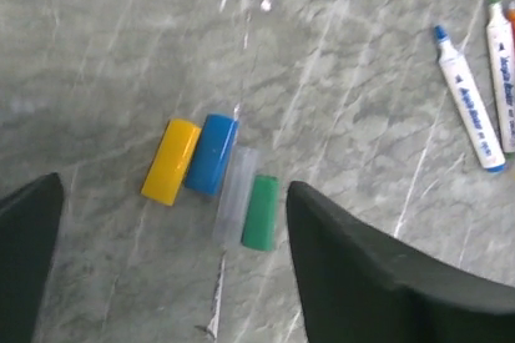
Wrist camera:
Q1. Determine how far the end effector tips are from the green cap @ (262, 210). Reply in plain English.
A1. It measures 6.5 centimetres.

Q2. how far do the fingers have to go forward to get to the marker @ (453, 65)
Reply in plain English.
A2. 11.6 centimetres in the pointing direction.

Q3. Is the marker @ (453, 65) found on the right side of the jaws from the camera's view? Yes or no?
A3. Yes

